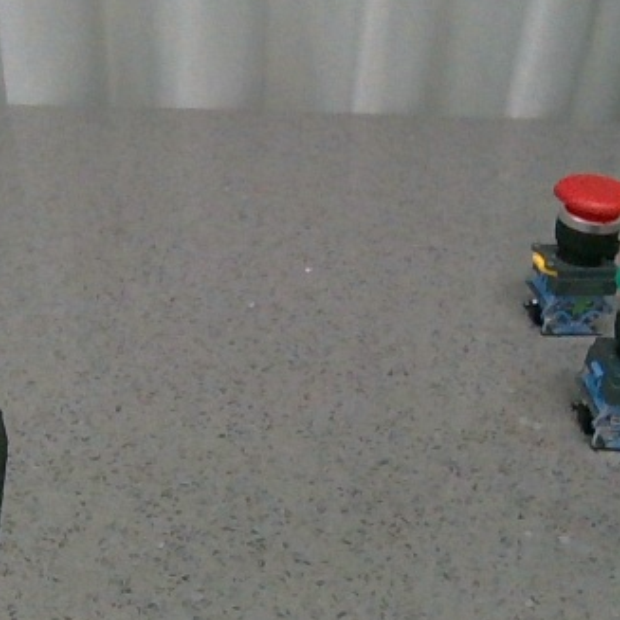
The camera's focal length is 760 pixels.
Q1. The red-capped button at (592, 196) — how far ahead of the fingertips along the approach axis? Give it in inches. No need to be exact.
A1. 10 in

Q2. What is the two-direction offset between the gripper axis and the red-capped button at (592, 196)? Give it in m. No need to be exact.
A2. right 0.16 m / down 0.08 m

